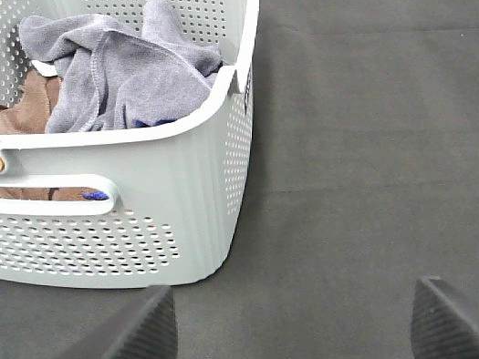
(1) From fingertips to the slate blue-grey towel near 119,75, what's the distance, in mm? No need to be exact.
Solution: 394mm
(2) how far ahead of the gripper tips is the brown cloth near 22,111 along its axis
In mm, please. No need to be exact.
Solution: 351mm
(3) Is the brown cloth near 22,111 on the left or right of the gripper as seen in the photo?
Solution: left
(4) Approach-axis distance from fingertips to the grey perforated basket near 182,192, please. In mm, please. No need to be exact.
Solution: 180mm
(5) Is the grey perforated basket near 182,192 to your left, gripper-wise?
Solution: yes
